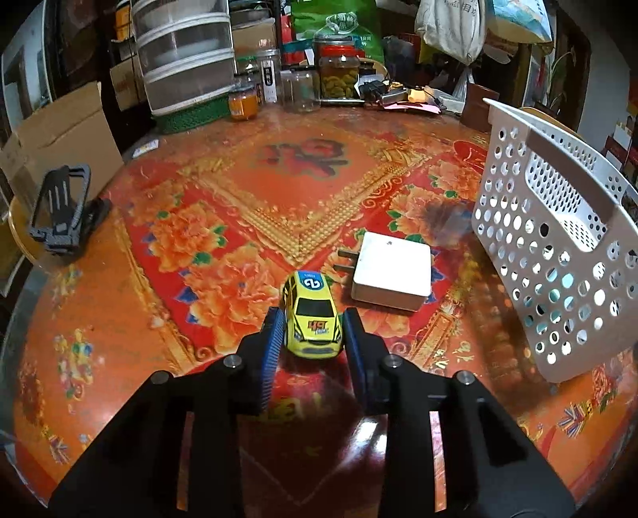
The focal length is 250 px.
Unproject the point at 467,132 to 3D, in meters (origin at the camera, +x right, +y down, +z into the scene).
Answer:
(0.345, -0.262, 0.416)

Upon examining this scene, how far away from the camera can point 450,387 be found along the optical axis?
6.2cm

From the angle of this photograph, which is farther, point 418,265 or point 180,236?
point 180,236

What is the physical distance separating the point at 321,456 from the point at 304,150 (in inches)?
13.68

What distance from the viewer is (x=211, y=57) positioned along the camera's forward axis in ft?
1.267

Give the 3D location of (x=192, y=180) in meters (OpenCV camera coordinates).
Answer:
(-0.162, -0.095, 0.296)

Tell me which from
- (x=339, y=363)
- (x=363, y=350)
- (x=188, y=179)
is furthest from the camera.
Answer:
(x=188, y=179)

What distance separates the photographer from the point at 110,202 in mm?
283

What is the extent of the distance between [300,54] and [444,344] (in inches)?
43.22

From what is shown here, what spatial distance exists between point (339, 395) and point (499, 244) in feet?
0.529

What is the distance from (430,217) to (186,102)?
546 mm

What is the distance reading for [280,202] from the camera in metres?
0.249

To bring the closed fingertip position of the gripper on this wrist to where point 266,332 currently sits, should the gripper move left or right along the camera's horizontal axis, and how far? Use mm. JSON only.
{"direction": "left", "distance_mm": 18}

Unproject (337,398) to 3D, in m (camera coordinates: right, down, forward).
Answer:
(0.015, 0.086, 0.124)

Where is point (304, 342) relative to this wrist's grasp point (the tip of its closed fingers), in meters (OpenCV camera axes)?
(-0.003, 0.008, -0.023)

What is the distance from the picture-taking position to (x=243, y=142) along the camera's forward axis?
370mm

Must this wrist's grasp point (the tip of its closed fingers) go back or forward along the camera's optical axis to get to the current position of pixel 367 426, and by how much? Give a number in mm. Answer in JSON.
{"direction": "back", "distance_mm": 20}

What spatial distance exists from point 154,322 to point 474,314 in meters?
0.245

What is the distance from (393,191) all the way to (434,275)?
11.5 cm

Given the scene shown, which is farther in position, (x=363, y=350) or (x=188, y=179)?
(x=188, y=179)

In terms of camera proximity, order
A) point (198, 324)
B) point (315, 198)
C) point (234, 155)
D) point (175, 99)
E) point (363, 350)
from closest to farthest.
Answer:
1. point (363, 350)
2. point (198, 324)
3. point (315, 198)
4. point (234, 155)
5. point (175, 99)

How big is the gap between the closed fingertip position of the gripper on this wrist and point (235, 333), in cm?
6.0

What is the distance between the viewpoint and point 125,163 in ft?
1.279

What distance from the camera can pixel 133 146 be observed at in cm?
46.9

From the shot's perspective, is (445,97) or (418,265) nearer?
(418,265)

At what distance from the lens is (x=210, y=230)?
0.735 feet

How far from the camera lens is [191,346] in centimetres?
14.7
